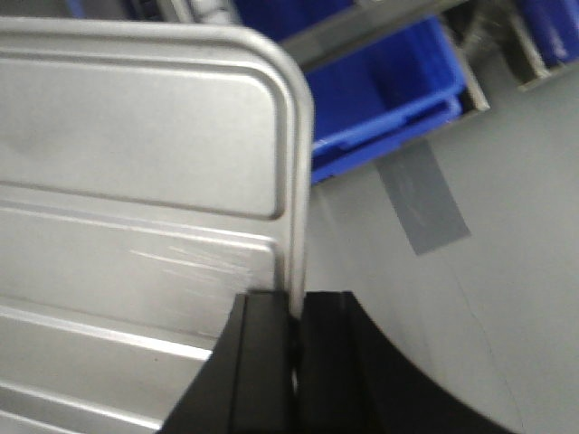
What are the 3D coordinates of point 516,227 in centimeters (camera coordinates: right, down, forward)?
(54.4, 6.4, 106.8)

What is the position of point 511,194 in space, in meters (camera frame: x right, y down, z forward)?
(0.515, -0.013, 1.031)

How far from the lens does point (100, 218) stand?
5.13 inches

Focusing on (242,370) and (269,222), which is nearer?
(242,370)

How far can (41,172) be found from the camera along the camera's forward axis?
0.410 ft

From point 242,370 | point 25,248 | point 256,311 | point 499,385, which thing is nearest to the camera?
point 242,370

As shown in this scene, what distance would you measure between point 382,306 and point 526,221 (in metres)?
0.41

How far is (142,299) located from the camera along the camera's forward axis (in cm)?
13.8

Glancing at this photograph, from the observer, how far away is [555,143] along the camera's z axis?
3.348 feet

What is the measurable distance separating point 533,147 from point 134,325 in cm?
110.2

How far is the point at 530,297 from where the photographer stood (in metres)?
0.95

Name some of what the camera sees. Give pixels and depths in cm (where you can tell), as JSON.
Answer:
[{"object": "blue bin", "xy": [389, 91]}, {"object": "floor", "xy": [425, 199], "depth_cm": 103.9}]

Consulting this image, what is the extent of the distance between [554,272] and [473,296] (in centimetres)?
20.6

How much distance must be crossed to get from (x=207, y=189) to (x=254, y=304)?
0.104 ft

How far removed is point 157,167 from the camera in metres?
0.12

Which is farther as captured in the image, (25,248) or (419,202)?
(419,202)

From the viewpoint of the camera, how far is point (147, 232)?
0.420 feet

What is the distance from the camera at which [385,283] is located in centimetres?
100.6
